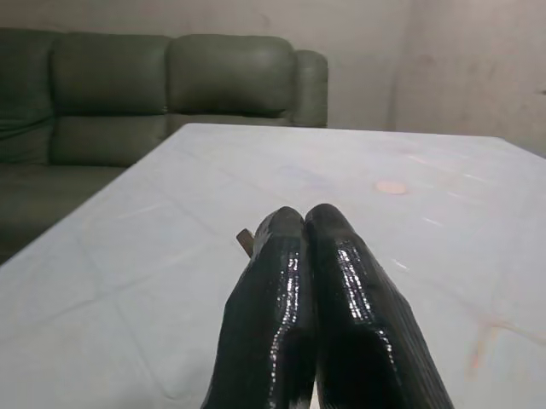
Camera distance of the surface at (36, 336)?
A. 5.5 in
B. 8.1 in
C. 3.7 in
B.

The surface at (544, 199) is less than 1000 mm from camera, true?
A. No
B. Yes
B.

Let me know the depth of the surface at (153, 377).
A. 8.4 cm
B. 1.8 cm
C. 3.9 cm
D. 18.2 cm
D.

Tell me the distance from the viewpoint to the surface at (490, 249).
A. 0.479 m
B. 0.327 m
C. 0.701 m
B.

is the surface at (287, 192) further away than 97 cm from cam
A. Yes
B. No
B.

